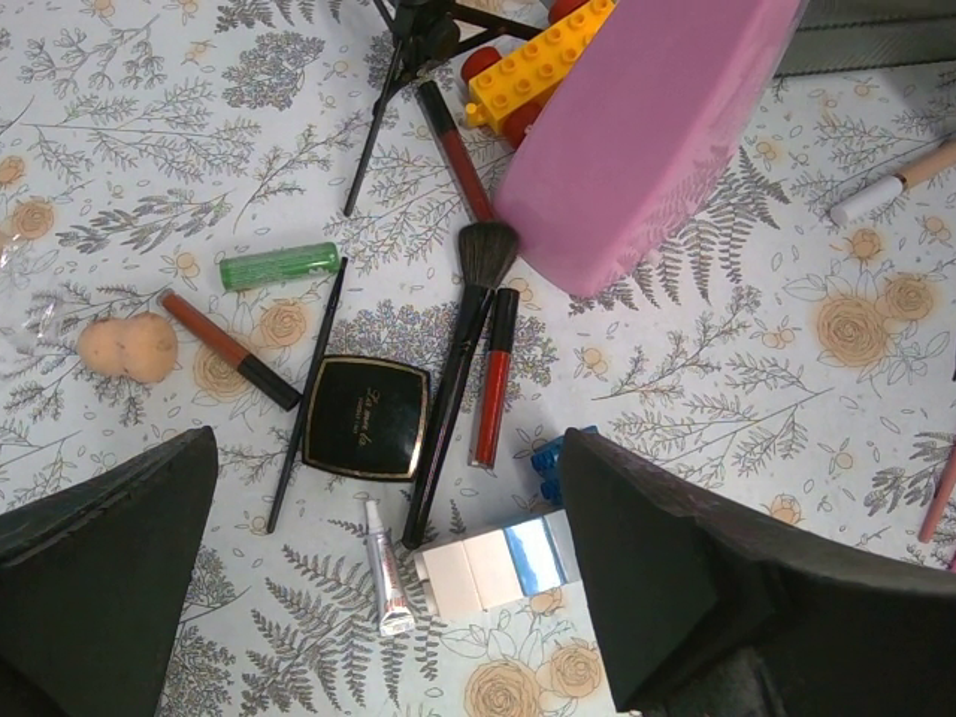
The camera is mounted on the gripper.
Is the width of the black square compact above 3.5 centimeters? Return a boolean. True
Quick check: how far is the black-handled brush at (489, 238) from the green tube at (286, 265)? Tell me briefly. roughly 11.9 centimeters
